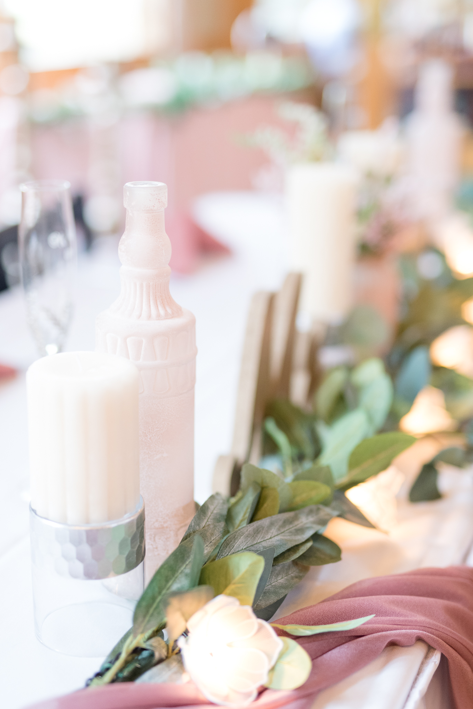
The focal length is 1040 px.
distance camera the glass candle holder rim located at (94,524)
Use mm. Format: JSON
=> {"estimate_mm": 690}
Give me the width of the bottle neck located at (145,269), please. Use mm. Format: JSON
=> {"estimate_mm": 36}
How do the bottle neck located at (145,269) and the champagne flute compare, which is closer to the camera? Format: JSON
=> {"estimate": "bottle neck"}
